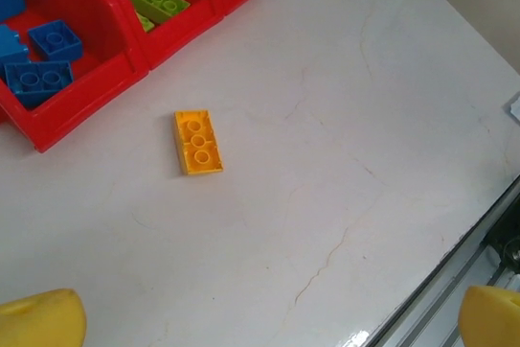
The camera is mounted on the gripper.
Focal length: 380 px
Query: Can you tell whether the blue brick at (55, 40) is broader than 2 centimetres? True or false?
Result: true
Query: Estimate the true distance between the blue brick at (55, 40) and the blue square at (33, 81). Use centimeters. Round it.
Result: 5 centimetres or so.
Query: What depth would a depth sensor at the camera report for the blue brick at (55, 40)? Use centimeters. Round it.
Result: Its depth is about 33 centimetres.
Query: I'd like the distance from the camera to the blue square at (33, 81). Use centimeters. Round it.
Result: Close to 31 centimetres.
